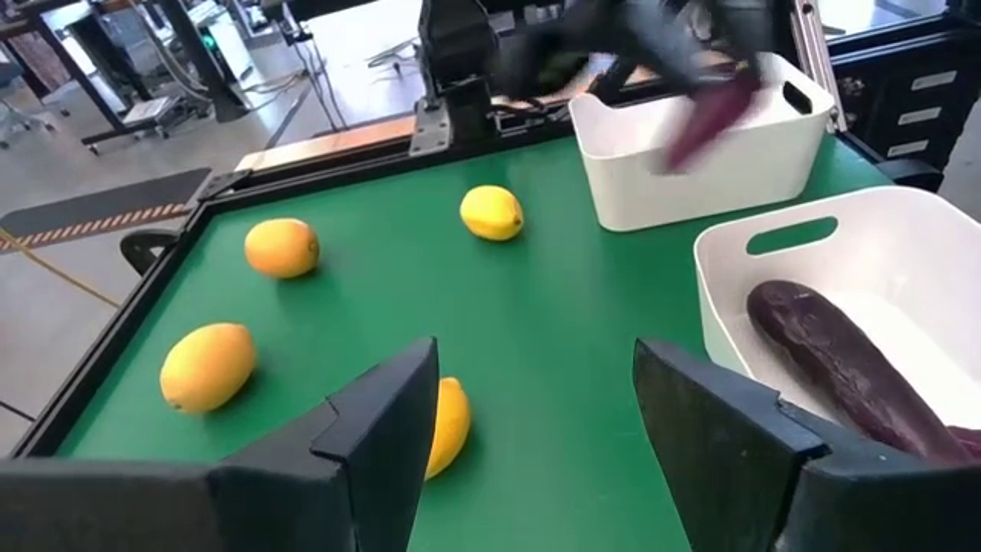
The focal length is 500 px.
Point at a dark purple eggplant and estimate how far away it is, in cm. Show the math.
Position in the image: (839, 361)
Endpoints: (832, 404), (882, 354)
Apparent size = √((882 − 832)² + (404 − 354)²) = 71 px
Physical size ≈ 3.7 cm
Depth = focal length × physical size / apparent size = 500 × 3.7 / 71 = 26.1 cm
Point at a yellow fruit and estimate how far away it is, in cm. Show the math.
Position in the image: (209, 365)
Endpoints: (181, 340), (234, 393)
Apparent size = √((234 − 181)² + (393 − 340)²) = 75 px
Physical size ≈ 5.7 cm
Depth = focal length × physical size / apparent size = 500 × 5.7 / 75 = 38.0 cm
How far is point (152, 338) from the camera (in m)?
0.483
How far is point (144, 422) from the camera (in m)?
0.404
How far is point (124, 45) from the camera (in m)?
3.901
